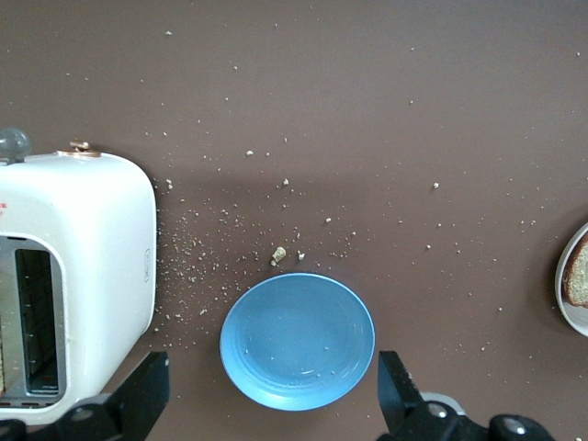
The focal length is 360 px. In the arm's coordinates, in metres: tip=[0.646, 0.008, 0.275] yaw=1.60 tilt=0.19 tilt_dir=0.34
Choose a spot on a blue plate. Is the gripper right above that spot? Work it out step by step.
Blue plate: at (297, 335)
Going straight down, the gripper lands at: (275, 215)
Offset right in the image ≈ 0.023 m
Offset up in the image ≈ -0.162 m
Image right, in the arm's axes = (cos(yaw), sin(yaw)) = (cos(1.60), sin(1.60)) = (-0.029, 1.000)
Image up, in the arm's axes = (-sin(yaw), cos(yaw)) = (-1.000, -0.029)
Move = offset right × image right + offset up × image up = 0.023 × (-0.029, 1.000) + (-0.162) × (-1.000, -0.029) = (0.161, 0.028) m
Target = tip + move = (0.646, 0.008) + (0.161, 0.028) = (0.807, 0.036) m
Distance to move = √(0.161² + 0.028²) = 0.163 m
Lined up (within 0.02 m)? 0.163 ≥ 0.02, so no
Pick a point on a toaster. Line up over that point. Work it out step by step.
Toaster: at (78, 204)
Going straight down, the gripper lands at: (275, 215)
Offset right in the image ≈ -0.147 m
Offset up in the image ≈ 0.050 m
Image right, in the arm's axes = (cos(yaw), sin(yaw)) = (cos(1.60), sin(1.60)) = (-0.029, 1.000)
Image up, in the arm's axes = (-sin(yaw), cos(yaw)) = (-1.000, -0.029)
Move = offset right × image right + offset up × image up = -0.147 × (-0.029, 1.000) + 0.050 × (-1.000, -0.029) = (-0.046, -0.148) m
Target = tip + move = (0.646, 0.008) + (-0.046, -0.148) = (0.600, -0.140) m
Distance to move = √((-0.046)² + (-0.148)²) = 0.155 m
Already lined up (within 0.02 m)? 0.155 ≥ 0.02, so no
